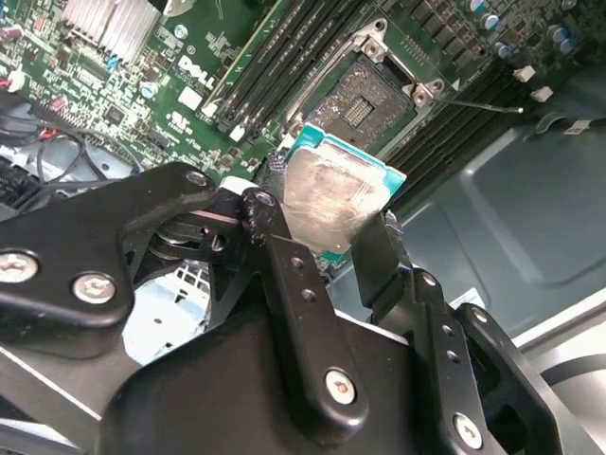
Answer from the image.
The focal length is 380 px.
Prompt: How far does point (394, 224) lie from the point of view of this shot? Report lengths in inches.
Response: It's roughly 6 in from the lens.

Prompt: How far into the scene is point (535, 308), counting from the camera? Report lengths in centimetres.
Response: Roughly 18 cm from the viewpoint.

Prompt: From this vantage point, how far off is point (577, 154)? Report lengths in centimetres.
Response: Its depth is about 22 cm.

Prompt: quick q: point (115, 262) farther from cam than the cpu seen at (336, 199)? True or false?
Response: False

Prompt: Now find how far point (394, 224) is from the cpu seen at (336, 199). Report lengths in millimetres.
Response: Best guess: 25 mm.

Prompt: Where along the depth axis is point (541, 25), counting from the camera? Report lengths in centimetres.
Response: About 23 cm.

